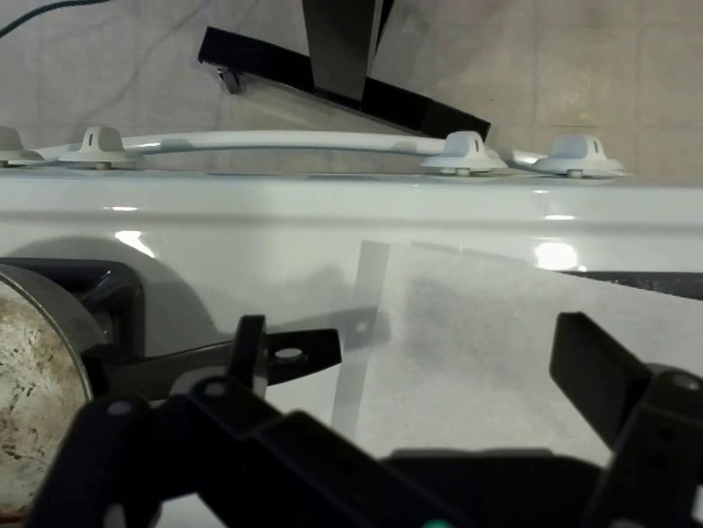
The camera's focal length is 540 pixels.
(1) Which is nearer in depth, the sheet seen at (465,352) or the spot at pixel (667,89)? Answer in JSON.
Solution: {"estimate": "sheet seen at (465,352)"}
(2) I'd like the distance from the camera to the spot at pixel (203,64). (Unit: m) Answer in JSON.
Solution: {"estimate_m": 1.232}
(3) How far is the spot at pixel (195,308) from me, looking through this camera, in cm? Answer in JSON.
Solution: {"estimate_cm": 31.0}
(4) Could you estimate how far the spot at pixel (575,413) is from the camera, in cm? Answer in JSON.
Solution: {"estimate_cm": 30.0}
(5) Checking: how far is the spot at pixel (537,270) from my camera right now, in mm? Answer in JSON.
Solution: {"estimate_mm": 290}
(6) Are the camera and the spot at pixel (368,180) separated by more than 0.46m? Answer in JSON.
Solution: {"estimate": false}
